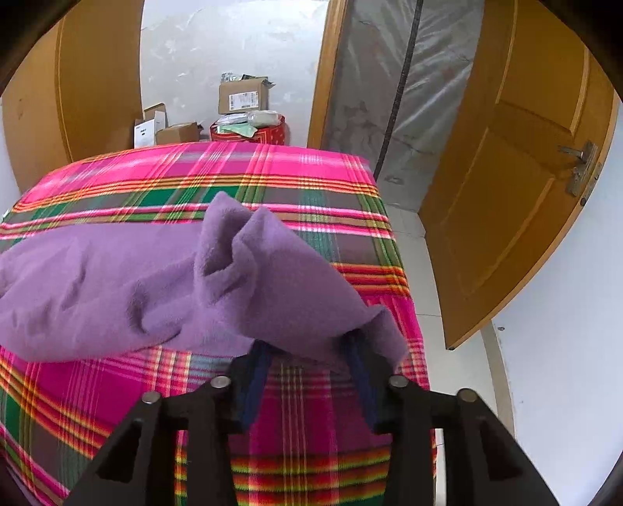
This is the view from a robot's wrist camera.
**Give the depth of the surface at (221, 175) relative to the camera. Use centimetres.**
Around 26.3 cm.

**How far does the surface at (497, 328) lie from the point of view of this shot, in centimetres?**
87.6 cm, roughly.

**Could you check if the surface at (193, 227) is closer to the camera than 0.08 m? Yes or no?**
no

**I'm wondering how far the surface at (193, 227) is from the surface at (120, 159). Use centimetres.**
Best guess: 30.7 cm.

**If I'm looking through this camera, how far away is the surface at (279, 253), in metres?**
0.103 m from the camera.

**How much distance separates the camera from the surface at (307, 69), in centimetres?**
I'd estimate 76.5 cm.

